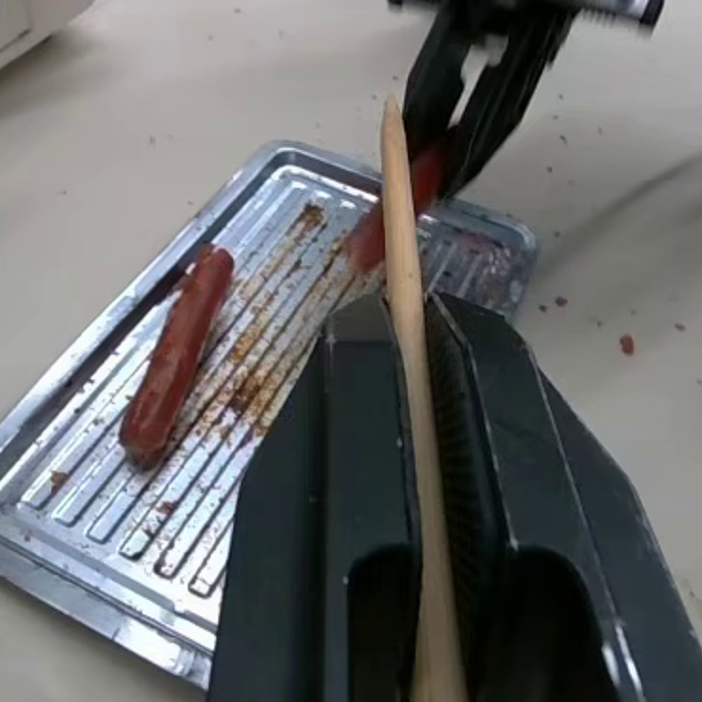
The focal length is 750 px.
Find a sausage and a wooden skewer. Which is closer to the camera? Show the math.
Sausage: at (162, 393), depth ≈ 24.9 cm
Wooden skewer: at (441, 651), depth ≈ 6.6 cm
Depths: 6.6 < 24.9
Closer to the camera: wooden skewer
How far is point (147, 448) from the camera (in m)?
0.240
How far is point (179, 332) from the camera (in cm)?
26.6
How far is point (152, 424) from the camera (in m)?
0.242
